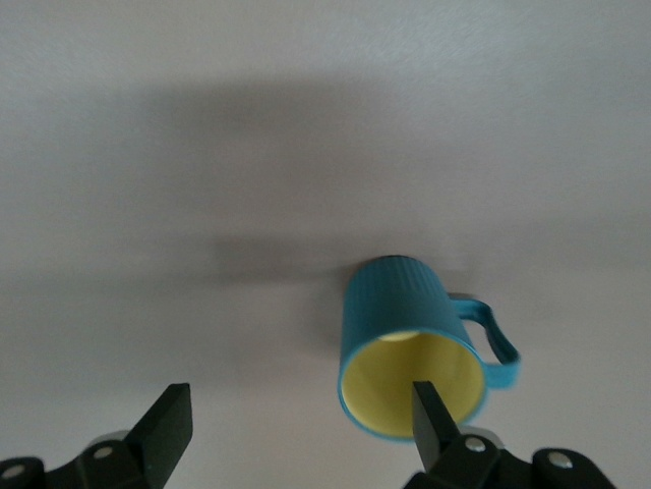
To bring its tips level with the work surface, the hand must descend 13.5cm.
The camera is 26.2cm above the work surface.
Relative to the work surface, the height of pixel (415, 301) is 6.5cm.
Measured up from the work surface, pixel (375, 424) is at 9.0cm.
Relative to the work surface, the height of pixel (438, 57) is 0.0cm.
